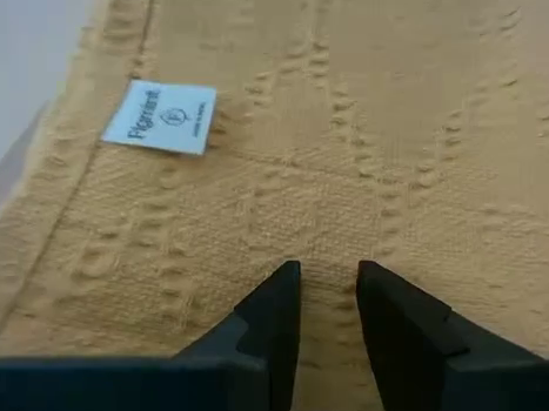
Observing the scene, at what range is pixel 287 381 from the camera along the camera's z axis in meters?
0.076

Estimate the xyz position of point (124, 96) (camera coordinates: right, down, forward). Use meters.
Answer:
(-0.053, -0.038, 0.137)

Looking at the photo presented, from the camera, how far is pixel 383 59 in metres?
0.144

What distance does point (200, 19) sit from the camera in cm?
15.1

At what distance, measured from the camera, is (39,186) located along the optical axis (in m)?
0.123

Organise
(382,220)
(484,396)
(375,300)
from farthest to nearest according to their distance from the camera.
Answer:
1. (382,220)
2. (375,300)
3. (484,396)

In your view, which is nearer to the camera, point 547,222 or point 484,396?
point 484,396

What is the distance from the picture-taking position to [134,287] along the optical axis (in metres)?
0.111

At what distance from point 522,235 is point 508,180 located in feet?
0.065

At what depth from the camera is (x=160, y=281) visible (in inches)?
4.42

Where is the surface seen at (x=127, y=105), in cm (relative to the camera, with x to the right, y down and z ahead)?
(-5.1, -3.5, 13.5)

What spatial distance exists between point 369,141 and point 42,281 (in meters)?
0.110

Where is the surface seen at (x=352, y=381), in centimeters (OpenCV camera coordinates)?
(2.1, 4.8, 10.2)

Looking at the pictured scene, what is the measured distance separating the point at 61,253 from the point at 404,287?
9.7 cm

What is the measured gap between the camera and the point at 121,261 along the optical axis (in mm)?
114

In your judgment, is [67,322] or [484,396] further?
[67,322]

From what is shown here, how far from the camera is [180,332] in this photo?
107mm

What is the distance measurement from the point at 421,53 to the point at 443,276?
0.088 m

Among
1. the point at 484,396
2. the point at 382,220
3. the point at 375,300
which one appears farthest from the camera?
the point at 382,220

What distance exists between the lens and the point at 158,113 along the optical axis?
0.436 feet

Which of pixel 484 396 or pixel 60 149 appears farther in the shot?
pixel 60 149

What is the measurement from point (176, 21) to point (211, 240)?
0.091 meters

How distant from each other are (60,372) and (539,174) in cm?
14.6
